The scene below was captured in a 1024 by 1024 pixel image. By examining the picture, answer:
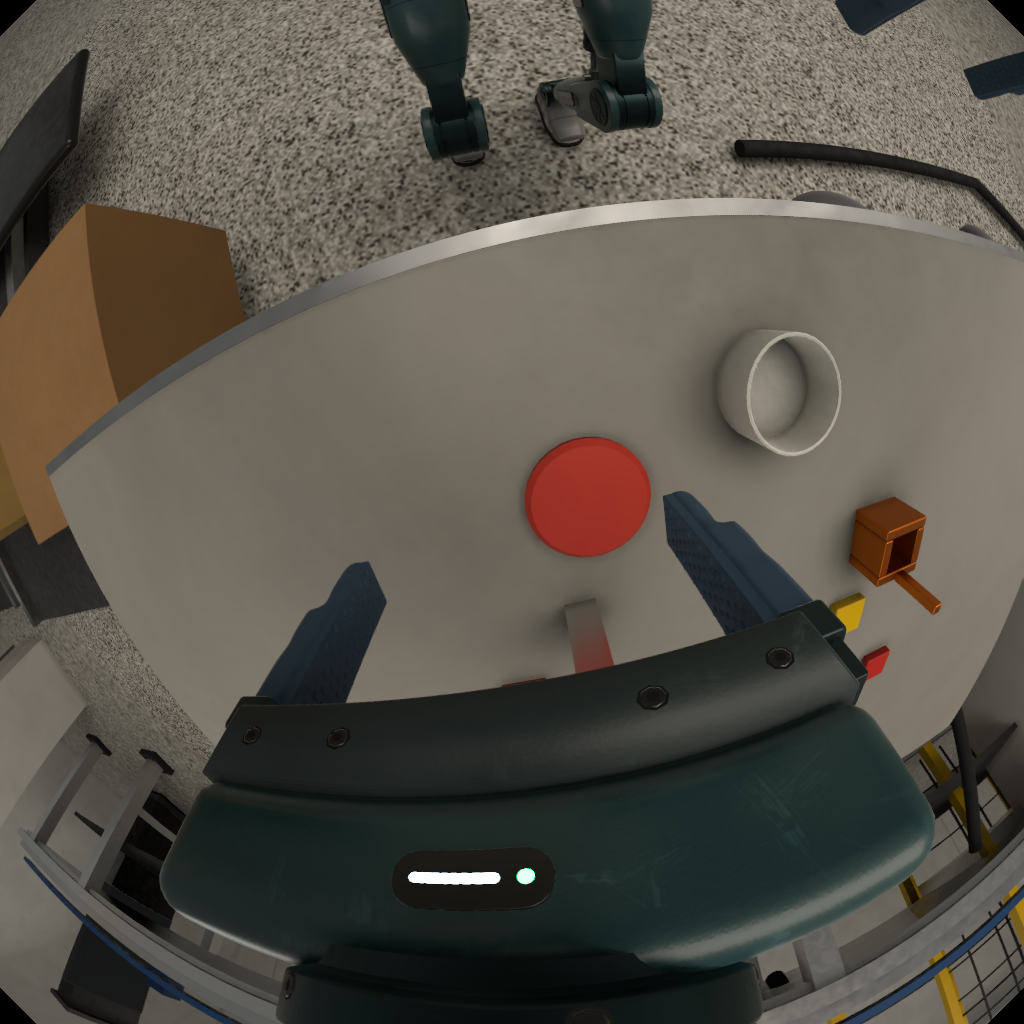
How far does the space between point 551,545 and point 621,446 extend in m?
0.08

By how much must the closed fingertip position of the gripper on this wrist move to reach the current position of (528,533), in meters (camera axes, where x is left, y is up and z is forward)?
(-0.009, 0.000, 0.131)

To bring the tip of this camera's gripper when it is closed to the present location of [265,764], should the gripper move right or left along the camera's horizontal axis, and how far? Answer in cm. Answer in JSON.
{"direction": "left", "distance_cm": 4.4}

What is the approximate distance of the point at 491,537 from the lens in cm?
28.5

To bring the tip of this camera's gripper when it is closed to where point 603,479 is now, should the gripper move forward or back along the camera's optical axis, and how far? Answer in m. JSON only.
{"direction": "forward", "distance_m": 0.107}

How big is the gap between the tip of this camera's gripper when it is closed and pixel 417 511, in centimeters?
14.2

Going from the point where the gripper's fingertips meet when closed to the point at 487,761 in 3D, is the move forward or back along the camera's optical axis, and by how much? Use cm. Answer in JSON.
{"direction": "back", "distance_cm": 10.1}

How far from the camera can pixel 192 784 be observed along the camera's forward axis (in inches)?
85.18

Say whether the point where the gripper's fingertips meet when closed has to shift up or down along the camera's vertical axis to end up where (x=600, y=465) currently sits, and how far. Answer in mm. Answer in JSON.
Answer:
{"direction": "up", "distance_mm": 44}

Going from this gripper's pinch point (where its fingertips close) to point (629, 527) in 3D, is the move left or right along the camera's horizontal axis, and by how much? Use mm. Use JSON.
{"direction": "right", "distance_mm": 76}

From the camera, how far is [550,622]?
31.4cm

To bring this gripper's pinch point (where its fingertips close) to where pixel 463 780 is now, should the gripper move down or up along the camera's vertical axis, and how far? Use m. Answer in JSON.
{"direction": "down", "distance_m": 0.021}

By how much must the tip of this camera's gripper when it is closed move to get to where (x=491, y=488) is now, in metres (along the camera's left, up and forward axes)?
(0.015, 0.030, 0.118)

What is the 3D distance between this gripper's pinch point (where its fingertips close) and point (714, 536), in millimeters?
71

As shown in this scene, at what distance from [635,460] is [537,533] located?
0.261 feet

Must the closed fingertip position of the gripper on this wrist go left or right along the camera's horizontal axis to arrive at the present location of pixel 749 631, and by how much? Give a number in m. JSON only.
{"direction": "right", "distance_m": 0.037}

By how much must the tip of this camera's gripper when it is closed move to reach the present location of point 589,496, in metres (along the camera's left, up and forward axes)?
(-0.047, 0.025, 0.112)

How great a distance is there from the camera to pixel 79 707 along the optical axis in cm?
178.4

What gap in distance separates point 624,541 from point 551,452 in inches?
3.12

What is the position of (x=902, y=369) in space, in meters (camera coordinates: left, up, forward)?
(-0.320, 0.117, 0.225)
